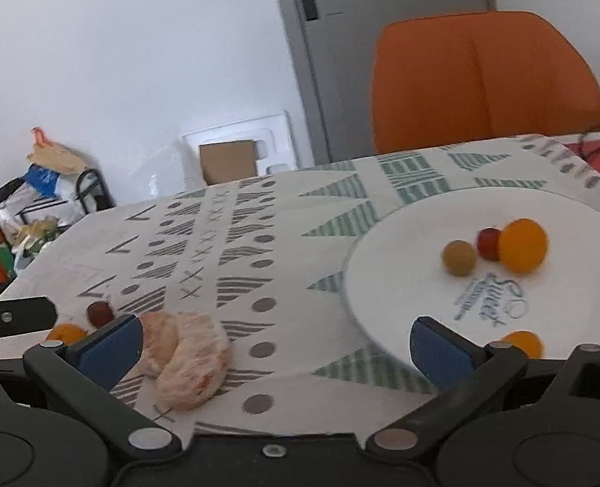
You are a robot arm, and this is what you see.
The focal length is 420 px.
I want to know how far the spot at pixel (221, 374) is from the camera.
The spot at pixel (221, 374) lies at roughly 10.0 inches from the camera.
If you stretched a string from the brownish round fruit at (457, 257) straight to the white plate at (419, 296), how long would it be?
The distance from the brownish round fruit at (457, 257) to the white plate at (419, 296) is 1.6 inches.
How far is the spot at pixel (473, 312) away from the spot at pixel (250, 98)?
The actual distance between the spot at pixel (473, 312) and the spot at pixel (250, 98) is close to 61.8 inches.
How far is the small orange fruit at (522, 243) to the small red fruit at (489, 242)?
As the crow flies, the small orange fruit at (522, 243) to the small red fruit at (489, 242) is 1.2 inches.
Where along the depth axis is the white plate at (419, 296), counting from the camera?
In camera coordinates, the white plate at (419, 296) has a depth of 11.0 inches.
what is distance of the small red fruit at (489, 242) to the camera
Measured from the camera, the small red fruit at (489, 242) is 11.4 inches away.
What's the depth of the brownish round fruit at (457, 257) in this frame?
The brownish round fruit at (457, 257) lies at roughly 11.2 inches from the camera.
